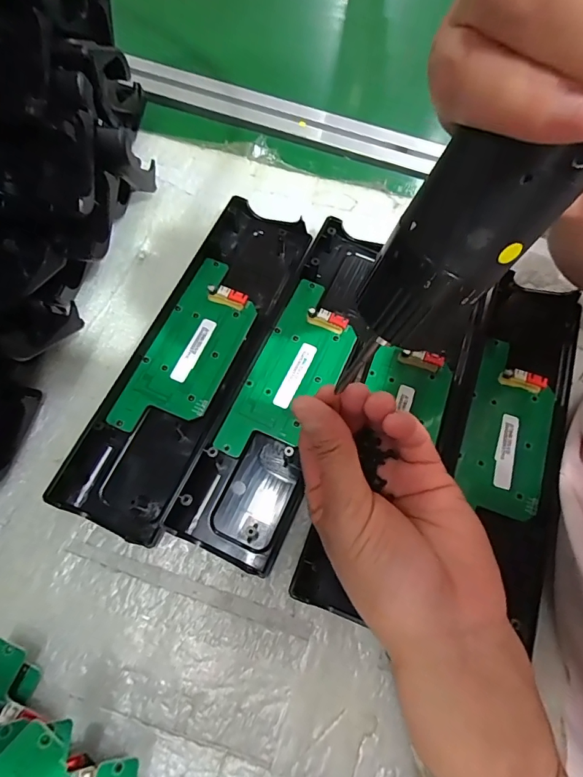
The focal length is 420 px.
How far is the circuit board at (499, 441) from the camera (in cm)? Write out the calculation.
Endpoints: (508, 343), (472, 506)
Real size ≈ 10.8 cm
Apparent size = √((508 − 472)² + (506 − 343)²) = 167 px
Depth = focal length × real size ÷ apparent size = 420 × 10.8 ÷ 167 = 27.2 cm
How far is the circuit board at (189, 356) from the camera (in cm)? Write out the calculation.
Endpoints: (224, 263), (124, 432)
Real size ≈ 13.4 cm
Apparent size = √((224 − 124)² + (432 − 263)²) = 196 px
Depth = focal length × real size ÷ apparent size = 420 × 13.4 ÷ 196 = 28.7 cm
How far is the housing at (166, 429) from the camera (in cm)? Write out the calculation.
Endpoints: (254, 213), (95, 524)
Real size ≈ 23.9 cm
Apparent size = √((254 − 95)² + (524 − 213)²) = 349 px
Depth = focal length × real size ÷ apparent size = 420 × 23.9 ÷ 349 = 28.8 cm
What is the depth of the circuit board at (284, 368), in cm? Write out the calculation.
Endpoints: (322, 286), (228, 455)
Real size ≈ 13.0 cm
Apparent size = √((322 − 228)² + (455 − 286)²) = 193 px
Depth = focal length × real size ÷ apparent size = 420 × 13.0 ÷ 193 = 28.3 cm
